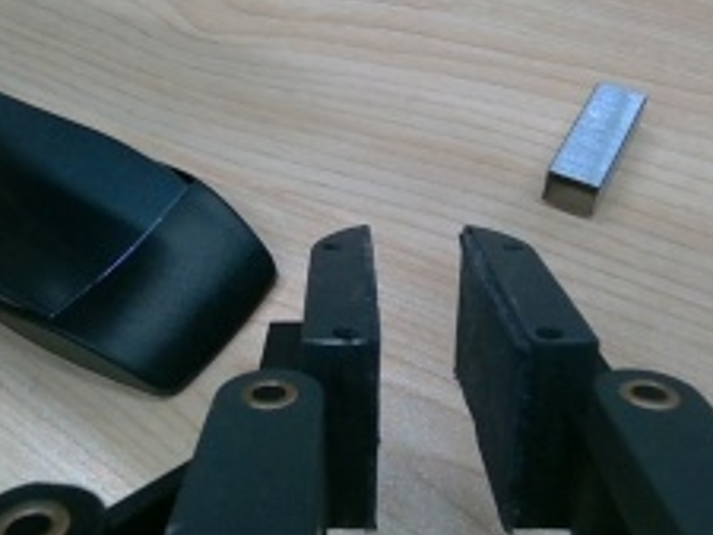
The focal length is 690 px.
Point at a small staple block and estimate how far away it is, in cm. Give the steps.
Position in the image: (584, 166)
Opposite edges: (567, 133), (615, 157)
Size in pixels = √((615 - 567)² + (157 - 133)²) = 54 px
Actual size ≈ 1.2 cm
Depth = focal length × actual size / size in pixels = 690 × 1.2 / 54 = 15.3 cm
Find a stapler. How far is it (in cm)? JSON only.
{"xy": [102, 251], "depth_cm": 14.8}
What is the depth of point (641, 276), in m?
0.149
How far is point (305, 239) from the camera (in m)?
0.164
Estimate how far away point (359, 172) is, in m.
0.176
